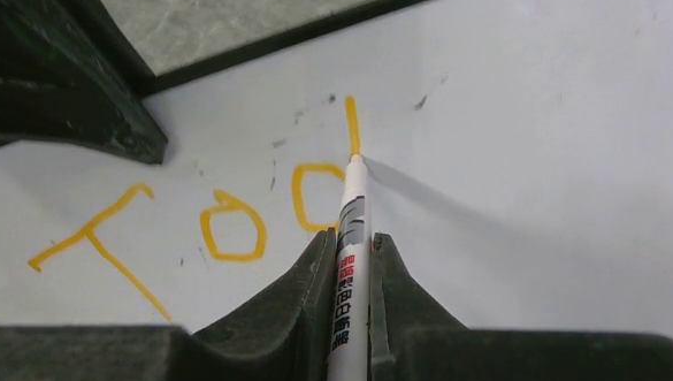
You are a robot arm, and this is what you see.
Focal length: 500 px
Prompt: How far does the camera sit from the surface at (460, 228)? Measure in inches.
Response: 7.8 in

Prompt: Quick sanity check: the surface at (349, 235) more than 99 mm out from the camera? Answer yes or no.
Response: yes

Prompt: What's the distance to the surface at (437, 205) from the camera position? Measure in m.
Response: 0.194 m

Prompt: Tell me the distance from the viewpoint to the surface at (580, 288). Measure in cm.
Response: 20.9 cm

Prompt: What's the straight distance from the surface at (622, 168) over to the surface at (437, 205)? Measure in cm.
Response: 7.1 cm

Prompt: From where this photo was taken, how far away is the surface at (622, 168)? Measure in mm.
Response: 179 mm

